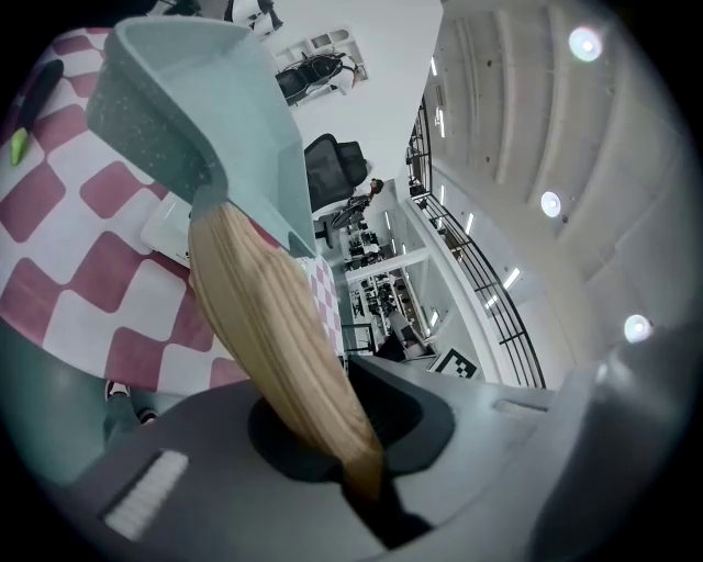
How far is the spot at pixel <470, 246> to the spot at pixel <443, 258>?
1. 121 cm
2. 440 cm
3. 230 cm
4. 841 cm
-> 1
Does the spot at pixel <477, 300> fall at a range of less than 570 cm from the camera?
1. No
2. Yes
-> 2
Please tell me the depth of the spot at pixel <489, 334> as seen from the camera.
1. 251 cm
2. 177 cm
3. 125 cm
4. 89 cm
-> 1
